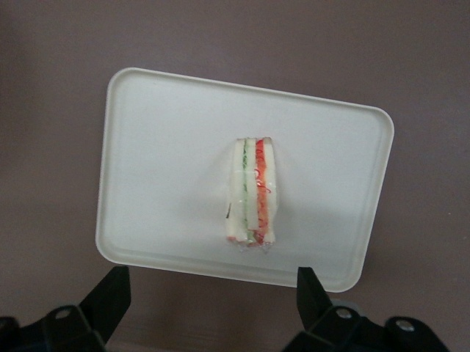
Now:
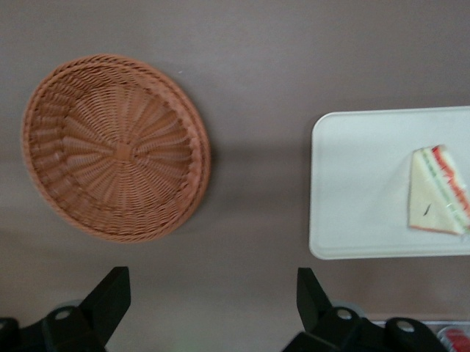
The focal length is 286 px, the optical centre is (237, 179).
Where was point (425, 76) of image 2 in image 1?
[253, 49]
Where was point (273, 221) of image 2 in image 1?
[55, 199]
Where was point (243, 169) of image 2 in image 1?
[21, 121]
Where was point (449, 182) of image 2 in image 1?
[256, 179]
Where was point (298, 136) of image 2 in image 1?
[95, 92]
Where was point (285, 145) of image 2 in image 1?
[78, 101]
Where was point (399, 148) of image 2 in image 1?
[220, 132]
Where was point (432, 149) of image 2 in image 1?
[257, 141]
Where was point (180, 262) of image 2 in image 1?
out of view
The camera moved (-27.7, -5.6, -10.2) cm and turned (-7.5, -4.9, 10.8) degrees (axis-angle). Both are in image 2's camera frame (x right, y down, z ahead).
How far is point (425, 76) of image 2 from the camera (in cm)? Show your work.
Match in image 1: (253, 49)
Lens distortion: small
With the camera's turn undone = (253, 49) rotated by (7.5, 4.9, -10.8) degrees = (249, -3)
Disparity in x = 249 - 425 = -176 px
Pixels from centre = 249 - 237 = 12 px
Depth = (focal length * move right - pixels from centre * move ahead) / disparity = (286 * (-27.7) - 12 * (-10.2)) / (-176) = (-7922.2 - (-122.4)) / (-176) = -7799.8 / (-176) = 44.3 cm
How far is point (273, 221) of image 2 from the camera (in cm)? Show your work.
Match in image 1: (55, 199)
Lens distortion: small
With the camera's turn undone = (55, 199) rotated by (7.5, 4.9, -10.8) degrees = (92, 191)
Disparity in x = 92 - 273 = -181 px
Pixels from centre = 92 - 237 = -145 px
Depth = (focal length * move right - pixels from centre * move ahead) / disparity = (286 * (-27.7) - (-145) * (-10.2)) / (-181) = (-7922.2 - 1479) / (-181) = -9401.2 / (-181) = 51.9 cm
